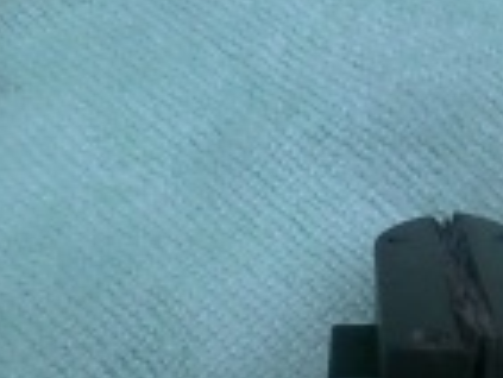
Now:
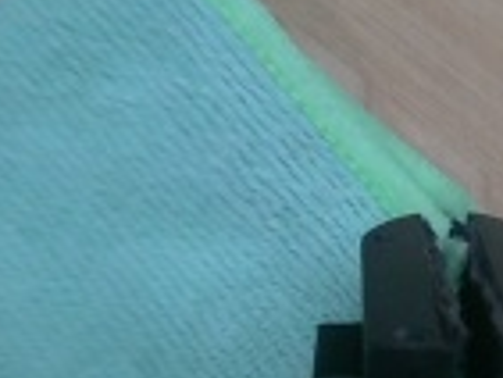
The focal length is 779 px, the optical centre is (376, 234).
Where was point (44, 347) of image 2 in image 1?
[238, 154]
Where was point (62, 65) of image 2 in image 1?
out of view
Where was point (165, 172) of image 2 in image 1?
out of view
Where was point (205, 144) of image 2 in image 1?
out of view
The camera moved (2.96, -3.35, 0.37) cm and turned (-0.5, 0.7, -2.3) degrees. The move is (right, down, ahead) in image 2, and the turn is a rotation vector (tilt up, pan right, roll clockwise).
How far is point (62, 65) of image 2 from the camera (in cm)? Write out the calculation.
Same point in image 1: out of view, so can't triangulate
Depth by eye ≈ 13.7 cm
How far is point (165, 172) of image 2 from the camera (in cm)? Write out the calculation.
Same point in image 1: out of view, so can't triangulate
Depth by eye ≈ 12.3 cm
